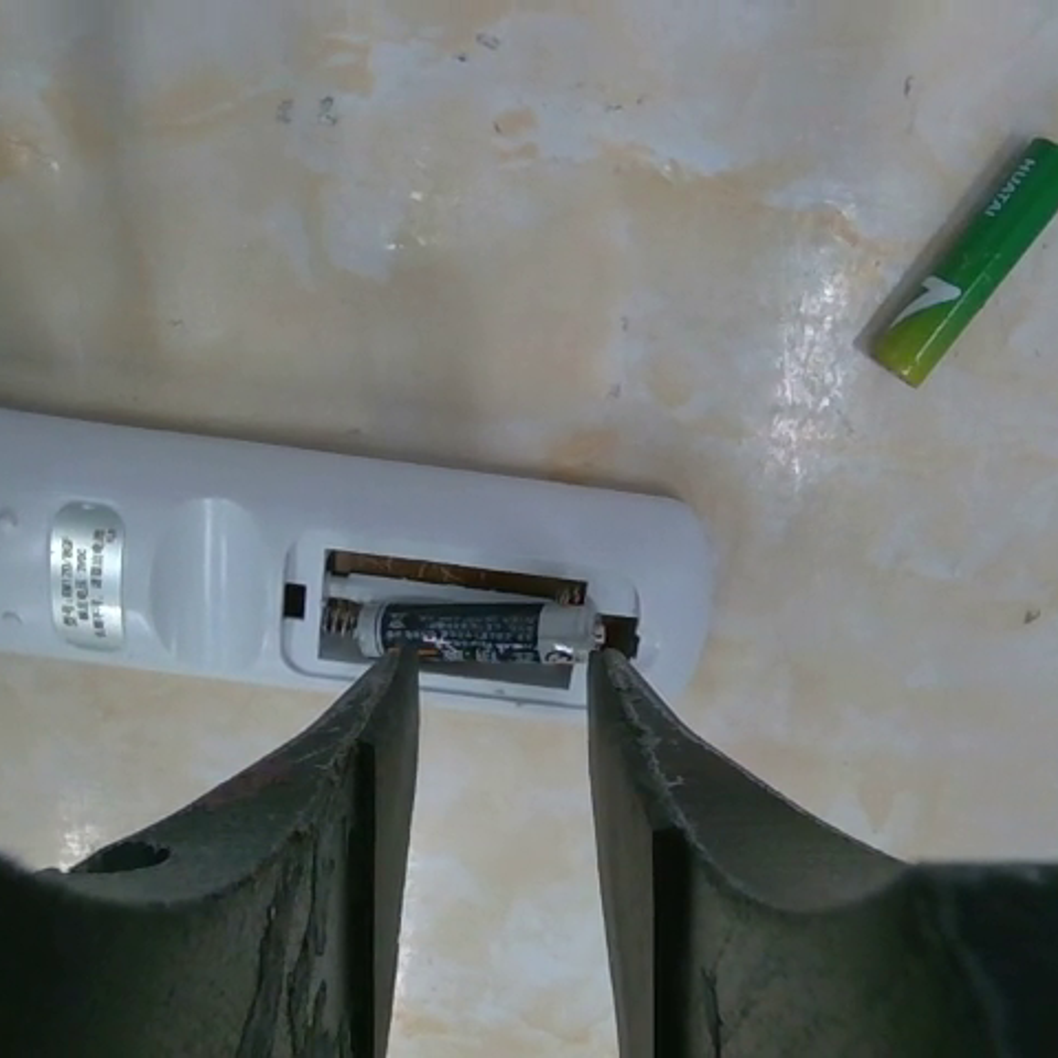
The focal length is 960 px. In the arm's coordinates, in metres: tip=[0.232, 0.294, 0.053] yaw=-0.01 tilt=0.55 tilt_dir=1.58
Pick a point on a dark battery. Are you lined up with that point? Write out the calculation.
Dark battery: at (463, 631)
Where the gripper would land: (504, 627)
Offset right in the image ≈ -0.007 m
Offset up in the image ≈ -0.001 m
Image right, in the arm's axes = (cos(yaw), sin(yaw)) = (cos(-0.01), sin(-0.01)) = (1.000, -0.010)
Image up, in the arm's axes = (-sin(yaw), cos(yaw)) = (0.010, 1.000)
Move = offset right × image right + offset up × image up = -0.007 × (1.000, -0.010) + (-0.001) × (0.010, 1.000) = (-0.007, -0.001) m
Goal = tip + move = (0.232, 0.294) + (-0.007, -0.001) = (0.225, 0.293) m
Length of the move = √((-0.007)² + (-0.001)²) = 0.007 m
Lined up (within 0.02 m)? 0.007 < 0.02, so yes
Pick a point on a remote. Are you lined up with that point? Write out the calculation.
Remote: at (166, 563)
Where the gripper would land: (504, 627)
Offset right in the image ≈ -0.058 m
Offset up in the image ≈ 0.010 m
Image right, in the arm's axes = (cos(yaw), sin(yaw)) = (cos(-0.01), sin(-0.01)) = (1.000, -0.010)
Image up, in the arm's axes = (-sin(yaw), cos(yaw)) = (0.010, 1.000)
Move = offset right × image right + offset up × image up = -0.058 × (1.000, -0.010) + 0.010 × (0.010, 1.000) = (-0.058, 0.011) m
Goal = tip + move = (0.232, 0.294) + (-0.058, 0.011) = (0.174, 0.305) m
Length of the move = √((-0.058)² + 0.011²) = 0.059 m
Lined up (within 0.02 m)? 0.059 ≥ 0.02, so no
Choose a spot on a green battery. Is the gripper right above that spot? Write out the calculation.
Green battery: at (977, 261)
Where the gripper would land: (504, 627)
Offset right in the image ≈ 0.077 m
Offset up in the image ≈ 0.061 m
Image right, in the arm's axes = (cos(yaw), sin(yaw)) = (cos(-0.01), sin(-0.01)) = (1.000, -0.010)
Image up, in the arm's axes = (-sin(yaw), cos(yaw)) = (0.010, 1.000)
Move = offset right × image right + offset up × image up = 0.077 × (1.000, -0.010) + 0.061 × (0.010, 1.000) = (0.078, 0.060) m
Goal = tip + move = (0.232, 0.294) + (0.078, 0.060) = (0.310, 0.354) m
Length of the move = √(0.078² + 0.060²) = 0.098 m
Lined up (within 0.02 m)? 0.098 ≥ 0.02, so no
